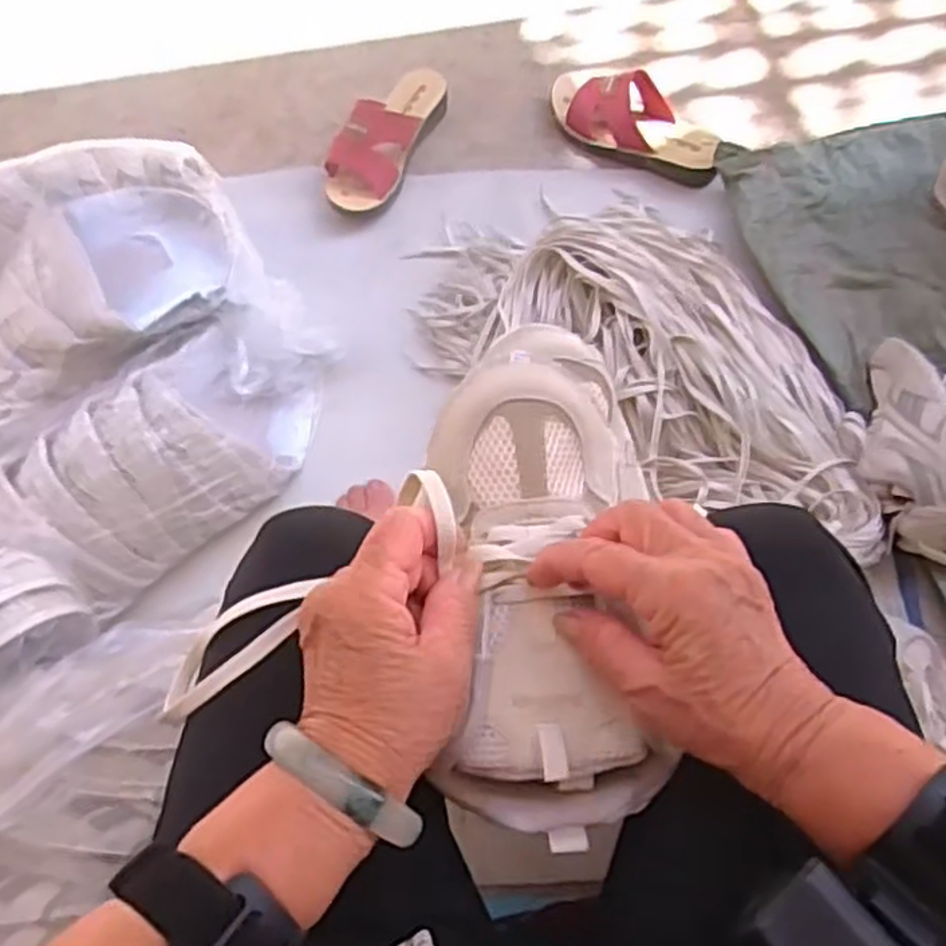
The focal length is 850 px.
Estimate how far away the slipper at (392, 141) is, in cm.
103.9
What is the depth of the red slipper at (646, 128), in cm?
104.2
